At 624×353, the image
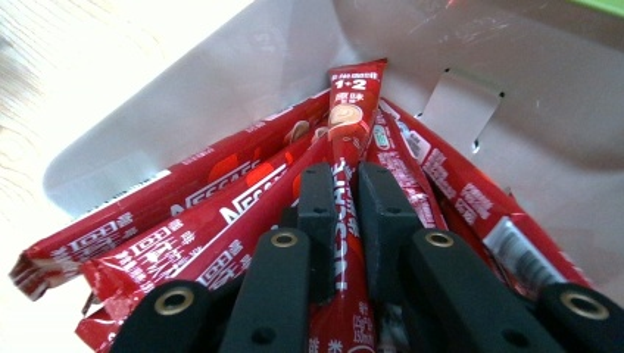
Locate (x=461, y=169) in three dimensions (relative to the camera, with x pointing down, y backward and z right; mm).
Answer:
(-2, -87, 41)

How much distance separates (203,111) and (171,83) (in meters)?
0.02

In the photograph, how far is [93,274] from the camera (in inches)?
3.11

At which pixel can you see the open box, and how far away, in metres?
[221, 81], 0.103 metres

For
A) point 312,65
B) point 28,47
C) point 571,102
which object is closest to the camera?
point 571,102

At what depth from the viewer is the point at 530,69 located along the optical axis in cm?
11.2

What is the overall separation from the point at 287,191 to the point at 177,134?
4.0cm

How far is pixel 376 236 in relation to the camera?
7.5 centimetres

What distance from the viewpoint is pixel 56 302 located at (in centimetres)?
16.1

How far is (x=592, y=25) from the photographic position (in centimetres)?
9.1

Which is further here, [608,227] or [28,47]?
[28,47]

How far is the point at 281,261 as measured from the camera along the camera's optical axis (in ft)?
0.21

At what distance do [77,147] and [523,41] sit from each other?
0.449 ft

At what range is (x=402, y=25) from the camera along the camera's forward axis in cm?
12.9

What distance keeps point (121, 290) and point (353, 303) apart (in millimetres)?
58

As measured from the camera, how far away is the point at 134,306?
0.08 meters

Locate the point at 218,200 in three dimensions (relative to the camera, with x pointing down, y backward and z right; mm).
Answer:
(7, -87, -25)

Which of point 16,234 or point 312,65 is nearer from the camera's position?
point 312,65
